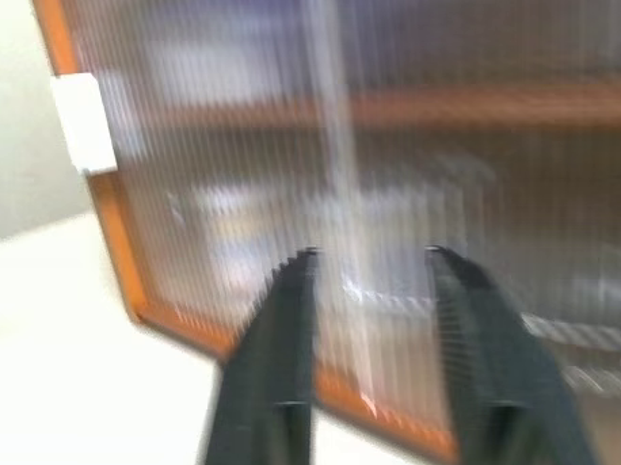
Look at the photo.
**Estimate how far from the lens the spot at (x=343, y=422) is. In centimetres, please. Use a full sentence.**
The spot at (x=343, y=422) sits 28.5 centimetres from the camera.

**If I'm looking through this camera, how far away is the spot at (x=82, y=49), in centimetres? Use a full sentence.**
From where the picture was taken, the spot at (x=82, y=49) is about 31.6 centimetres away.

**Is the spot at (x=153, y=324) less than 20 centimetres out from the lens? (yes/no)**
No.

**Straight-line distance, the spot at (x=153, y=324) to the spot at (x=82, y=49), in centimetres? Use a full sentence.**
The segment joining the spot at (x=153, y=324) and the spot at (x=82, y=49) has a length of 19.0 centimetres.

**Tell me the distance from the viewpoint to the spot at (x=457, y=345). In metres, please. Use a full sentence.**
Relative to the camera, the spot at (x=457, y=345) sits at a depth of 0.083 metres.

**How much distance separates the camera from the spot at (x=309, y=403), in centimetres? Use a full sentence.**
Seen from the camera, the spot at (x=309, y=403) lies at a depth of 7.4 centimetres.

